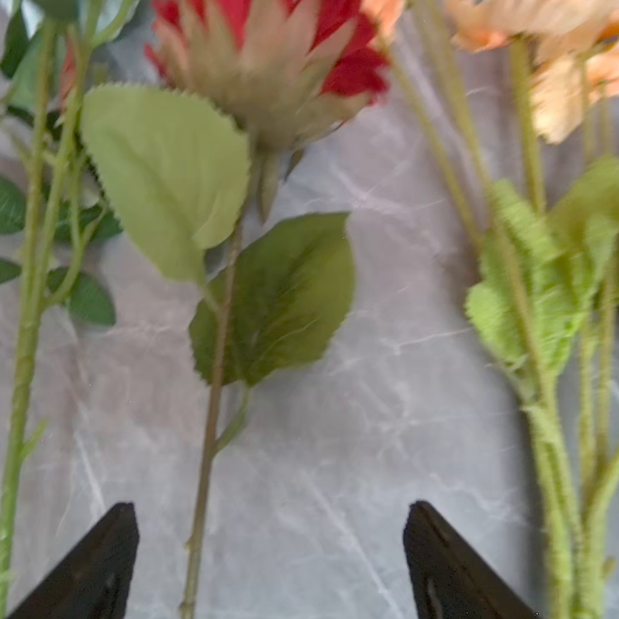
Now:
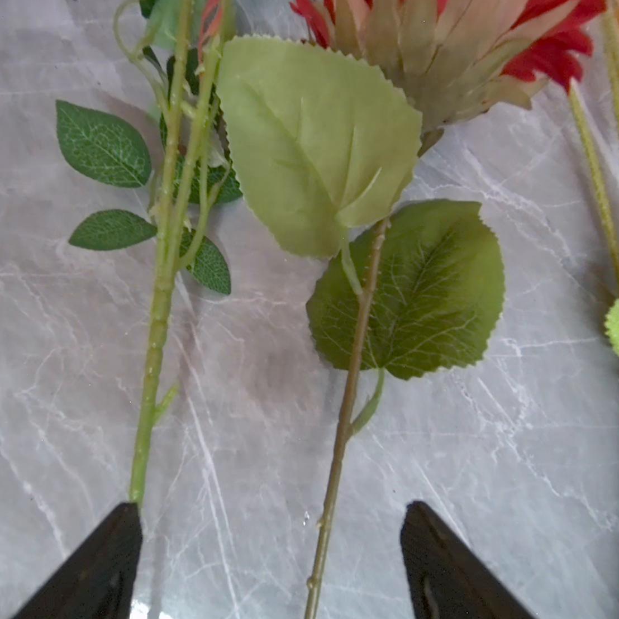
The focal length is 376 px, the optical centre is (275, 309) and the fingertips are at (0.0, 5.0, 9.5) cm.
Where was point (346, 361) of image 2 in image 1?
[215, 377]
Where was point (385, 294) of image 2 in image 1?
[248, 307]
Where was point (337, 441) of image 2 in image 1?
[204, 460]
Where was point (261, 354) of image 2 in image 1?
[146, 381]
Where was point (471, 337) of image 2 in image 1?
[310, 339]
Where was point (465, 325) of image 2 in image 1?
[305, 328]
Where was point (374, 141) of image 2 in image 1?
[214, 166]
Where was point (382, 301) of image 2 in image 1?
[245, 315]
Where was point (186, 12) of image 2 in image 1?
[44, 71]
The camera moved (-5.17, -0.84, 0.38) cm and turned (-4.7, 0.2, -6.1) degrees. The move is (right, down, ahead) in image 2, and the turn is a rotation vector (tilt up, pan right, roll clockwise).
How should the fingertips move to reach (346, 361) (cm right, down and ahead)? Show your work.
Same point in image 1: (215, 377)
Lens distortion: small
Without the rotation = (215, 377) rotated by (4.7, -0.2, 6.1) degrees = (209, 339)
Disparity in x = 209 - 346 = -137 px
Pixels from centre = 209 - 275 = -66 px
Depth = (focal length * move right - pixels from centre * move ahead) / disparity = (376 * (-5.17) - (-66) * 0.38) / (-137) = (-1943.92 - (-25.08)) / (-137) = -1918.84 / (-137) = 14.0 cm
Right of the camera = (x - centre x) * depth / focal length = (346 - 275) * 14.0 / 376 = 2.6 cm
Down from the camera = (y - centre y) * depth / focal length = (361 - 309) * 14.0 / 376 = 1.9 cm
From the fingertips = (right, down, depth) - fingertips = (2.6, 1.9, 14.0) - (0.0, 5.0, 9.5) = (2.6, -3.1, 4.5) cm
Is that point where the fingertips would close? no
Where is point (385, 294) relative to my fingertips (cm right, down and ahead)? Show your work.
Same point in image 1: (248, 307)
Lens distortion: small
Without the rotation = (248, 307) rotated by (4.7, -0.2, 6.1) degrees = (249, 273)
Disparity in x = 249 - 385 = -136 px
Pixels from centre = 249 - 275 = -26 px
Depth = (focal length * move right - pixels from centre * move ahead) / disparity = (376 * (-5.17) - (-26) * 0.38) / (-136) = (-1943.92 - (-9.88)) / (-136) = -1934.04 / (-136) = 14.2 cm
Right of the camera = (x - centre x) * depth / focal length = (385 - 275) * 14.2 / 376 = 4.2 cm
Down from the camera = (y - centre y) * depth / focal length = (294 - 309) * 14.2 / 376 = -0.6 cm
From the fingertips = (right, down, depth) - fingertips = (4.2, -0.6, 14.2) - (0.0, 5.0, 9.5) = (4.2, -5.6, 4.7) cm
Is that point where the fingertips would close? no
